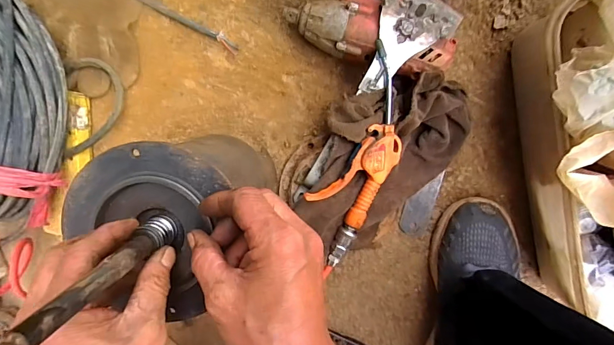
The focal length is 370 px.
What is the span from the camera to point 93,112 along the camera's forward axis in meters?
0.472

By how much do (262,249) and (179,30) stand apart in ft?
1.143

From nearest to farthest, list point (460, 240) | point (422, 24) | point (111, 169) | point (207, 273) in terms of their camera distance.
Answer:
point (207, 273), point (111, 169), point (422, 24), point (460, 240)

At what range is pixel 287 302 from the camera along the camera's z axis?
0.217m

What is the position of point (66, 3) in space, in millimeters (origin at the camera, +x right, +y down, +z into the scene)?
(-289, -202, 438)

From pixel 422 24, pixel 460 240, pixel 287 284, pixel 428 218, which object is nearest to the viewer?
pixel 287 284

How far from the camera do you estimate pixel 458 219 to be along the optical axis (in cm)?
44.1

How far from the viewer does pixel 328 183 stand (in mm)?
410

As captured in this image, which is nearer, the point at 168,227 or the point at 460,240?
the point at 168,227

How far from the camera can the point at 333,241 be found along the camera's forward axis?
43.5cm

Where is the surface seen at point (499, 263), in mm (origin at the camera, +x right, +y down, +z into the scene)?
(229, 108, 434)

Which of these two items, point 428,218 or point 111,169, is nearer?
point 111,169

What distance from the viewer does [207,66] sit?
1.509 ft

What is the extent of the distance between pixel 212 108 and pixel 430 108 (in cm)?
26.8

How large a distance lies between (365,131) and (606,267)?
305mm

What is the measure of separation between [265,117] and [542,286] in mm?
431

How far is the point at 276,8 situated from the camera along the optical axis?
44.3 centimetres

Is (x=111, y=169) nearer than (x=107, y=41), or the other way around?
(x=111, y=169)

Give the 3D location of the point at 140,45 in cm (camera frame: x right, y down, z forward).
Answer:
(-20.6, -15.8, 45.2)

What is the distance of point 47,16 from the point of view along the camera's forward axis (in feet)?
1.438

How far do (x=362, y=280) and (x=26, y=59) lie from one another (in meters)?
0.477

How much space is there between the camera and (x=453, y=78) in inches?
17.65

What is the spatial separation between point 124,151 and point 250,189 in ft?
0.357
